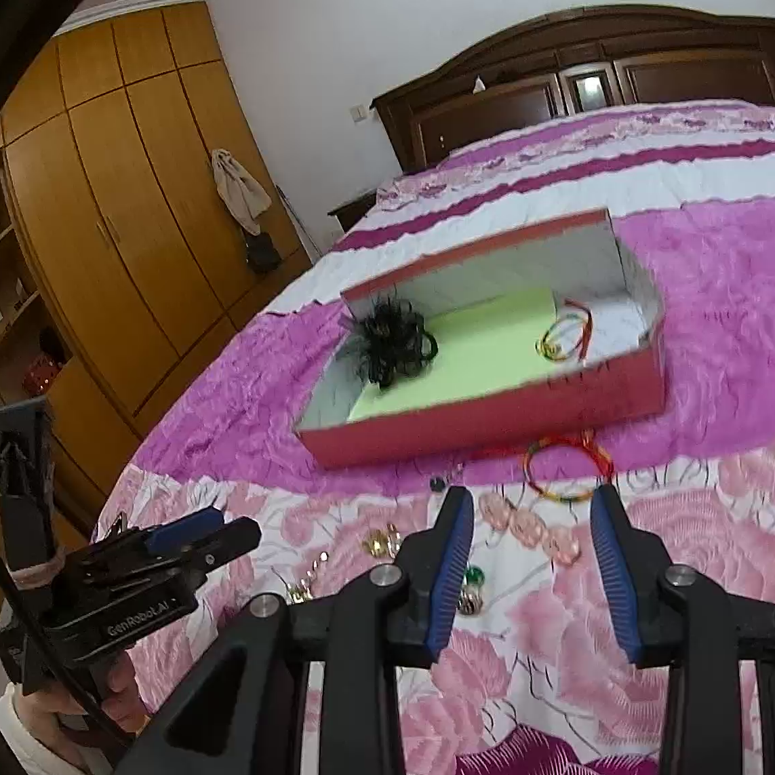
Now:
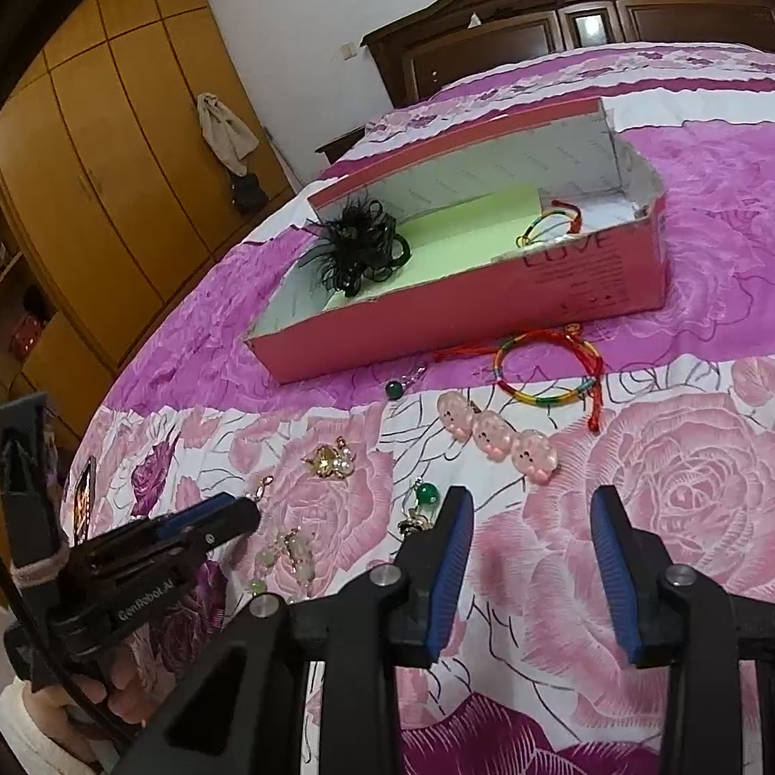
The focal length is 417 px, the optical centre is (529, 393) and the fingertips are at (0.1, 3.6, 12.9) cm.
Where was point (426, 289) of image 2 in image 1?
[465, 404]
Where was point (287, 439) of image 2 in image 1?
[339, 521]
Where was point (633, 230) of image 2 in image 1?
[637, 354]
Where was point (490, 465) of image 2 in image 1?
[525, 551]
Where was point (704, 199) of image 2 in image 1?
[700, 299]
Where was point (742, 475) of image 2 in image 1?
[722, 556]
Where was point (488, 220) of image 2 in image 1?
[508, 320]
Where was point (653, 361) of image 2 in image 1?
[654, 462]
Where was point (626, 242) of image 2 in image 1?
[631, 363]
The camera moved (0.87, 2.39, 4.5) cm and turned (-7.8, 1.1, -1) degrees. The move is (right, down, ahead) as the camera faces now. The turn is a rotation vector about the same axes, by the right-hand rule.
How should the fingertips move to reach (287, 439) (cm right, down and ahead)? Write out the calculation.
Same point in image 1: (339, 521)
Lens distortion: too large to triangulate
Estimated depth: about 22.4 cm
Right of the camera: about -14.9 cm
Down from the camera: about 2.8 cm
From the fingertips = (right, down, depth) - fingertips = (-14.9, 2.8, 22.4) - (0.1, 3.6, 12.9) = (-15.0, -0.8, 9.5) cm
Would the fingertips close on that exact spot? no
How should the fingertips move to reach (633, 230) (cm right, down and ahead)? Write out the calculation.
Same point in image 1: (637, 354)
Lens distortion: too large to triangulate
Estimated depth: about 17.4 cm
Right of the camera: about 4.7 cm
Down from the camera: about -7.4 cm
From the fingertips = (right, down, depth) - fingertips = (4.7, -7.4, 17.4) - (0.1, 3.6, 12.9) = (4.6, -11.0, 4.5) cm
Would the fingertips close on that exact spot? no
